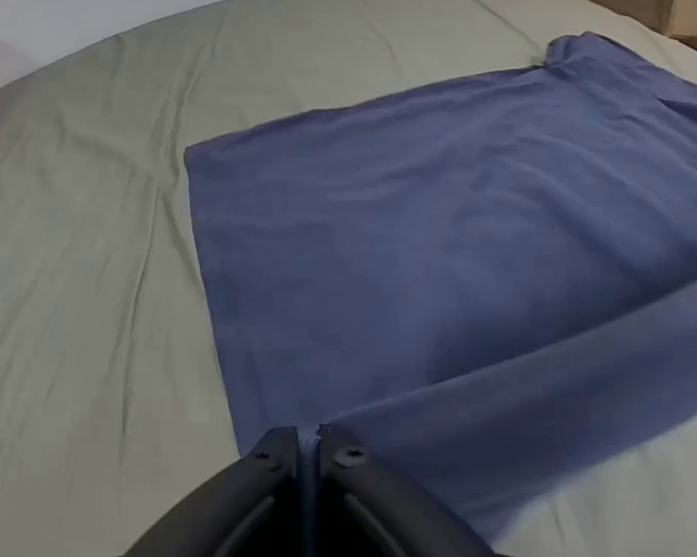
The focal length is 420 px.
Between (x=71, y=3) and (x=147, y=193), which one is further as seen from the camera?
(x=71, y=3)

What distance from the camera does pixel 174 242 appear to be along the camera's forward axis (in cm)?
31.7

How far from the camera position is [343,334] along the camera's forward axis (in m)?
0.254

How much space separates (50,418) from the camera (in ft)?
0.740

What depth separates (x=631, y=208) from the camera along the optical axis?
302mm

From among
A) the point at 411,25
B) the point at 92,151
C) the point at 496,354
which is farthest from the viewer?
the point at 411,25

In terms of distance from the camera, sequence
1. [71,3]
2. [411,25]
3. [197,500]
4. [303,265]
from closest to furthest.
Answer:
1. [197,500]
2. [303,265]
3. [411,25]
4. [71,3]

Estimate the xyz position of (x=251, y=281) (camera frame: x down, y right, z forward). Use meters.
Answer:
(0.003, -0.066, 0.284)

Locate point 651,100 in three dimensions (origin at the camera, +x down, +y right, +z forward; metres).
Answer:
(-0.209, 0.380, 0.408)

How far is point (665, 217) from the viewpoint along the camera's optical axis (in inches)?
11.56

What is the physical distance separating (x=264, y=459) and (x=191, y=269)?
23.2 cm

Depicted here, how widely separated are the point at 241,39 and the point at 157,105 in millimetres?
223

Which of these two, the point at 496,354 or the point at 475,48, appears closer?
the point at 496,354

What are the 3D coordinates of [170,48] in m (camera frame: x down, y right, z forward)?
(-0.411, -0.311, 0.635)

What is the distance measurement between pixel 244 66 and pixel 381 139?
283 millimetres

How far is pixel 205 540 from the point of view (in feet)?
0.202

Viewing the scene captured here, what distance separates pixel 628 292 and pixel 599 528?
156 mm

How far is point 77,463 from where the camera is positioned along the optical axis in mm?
207

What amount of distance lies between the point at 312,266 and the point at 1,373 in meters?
0.258

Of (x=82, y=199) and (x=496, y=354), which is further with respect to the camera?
(x=82, y=199)

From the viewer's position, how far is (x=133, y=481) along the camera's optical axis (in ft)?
0.666

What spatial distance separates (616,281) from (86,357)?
1.226 ft

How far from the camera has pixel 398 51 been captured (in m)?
0.514
